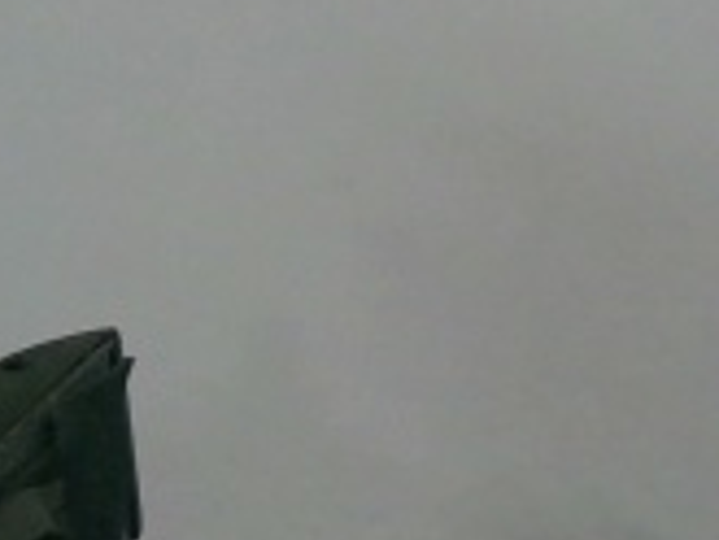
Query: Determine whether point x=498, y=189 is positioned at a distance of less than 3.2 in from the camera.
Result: nope
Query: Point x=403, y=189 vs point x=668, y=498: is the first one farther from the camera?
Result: yep
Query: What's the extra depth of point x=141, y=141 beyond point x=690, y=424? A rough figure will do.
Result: roughly 2 in
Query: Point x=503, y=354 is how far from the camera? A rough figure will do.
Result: roughly 6 in
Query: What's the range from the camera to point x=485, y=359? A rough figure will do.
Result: roughly 6 in
